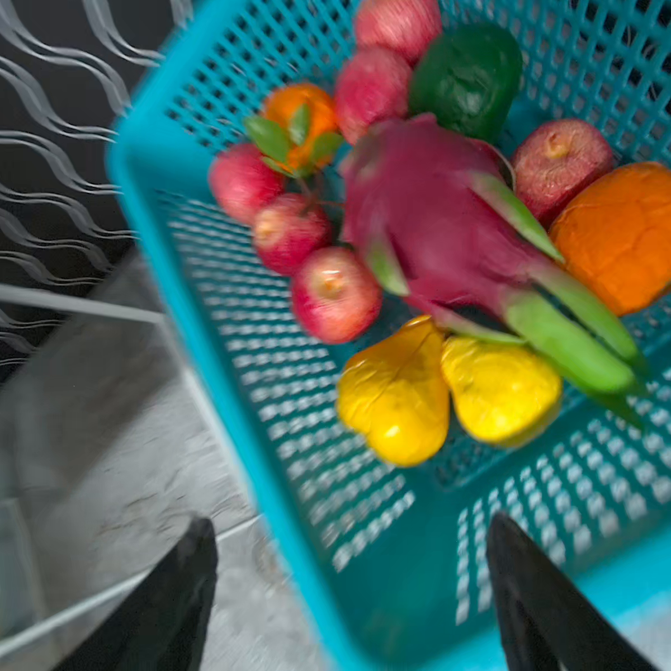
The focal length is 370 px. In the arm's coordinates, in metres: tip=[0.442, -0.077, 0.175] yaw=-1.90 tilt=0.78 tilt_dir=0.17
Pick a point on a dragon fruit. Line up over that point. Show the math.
Dragon fruit: at (434, 227)
Going straight down, the gripper lands at: (457, 458)
Error right in the image ≈ 0.009 m, ignoring height (the point only appears left of the landing spot because of the viewpoint)
Error up in the image ≈ 0.109 m
Image right, in the arm's axes = (cos(yaw), sin(yaw)) = (cos(-1.90), sin(-1.90)) = (-0.323, -0.946)
Image up, in the arm's axes = (-sin(yaw), cos(yaw)) = (0.946, -0.323)
Move = error right * image right + error up * image up = 0.009 * (-0.323, -0.946) + 0.109 * (0.946, -0.323) = (0.100, -0.044) m
Target = tip + move = (0.442, -0.077) + (0.100, -0.044) = (0.542, -0.121) m
Distance to move = sqrt(0.100^2 + (-0.044)^2) = 0.109 m
Lined up before the move (within 0.02 m)? 0.109 >= 0.02, so no
